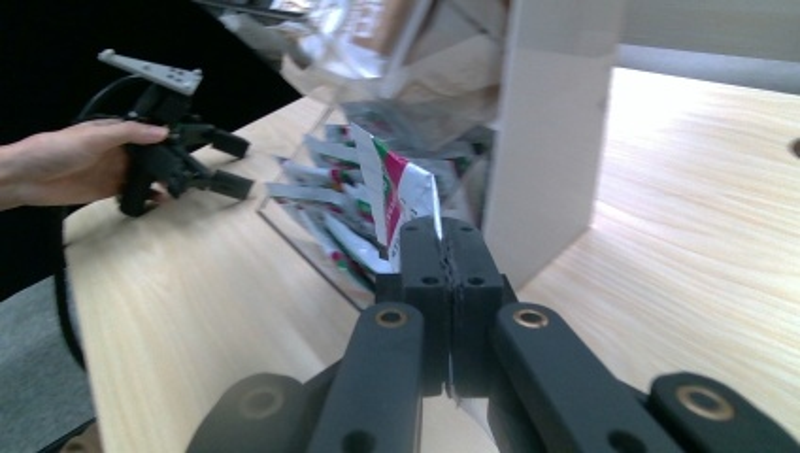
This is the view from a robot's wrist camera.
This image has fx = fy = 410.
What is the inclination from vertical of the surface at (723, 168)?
90°.
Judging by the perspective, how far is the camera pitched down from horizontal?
41°.
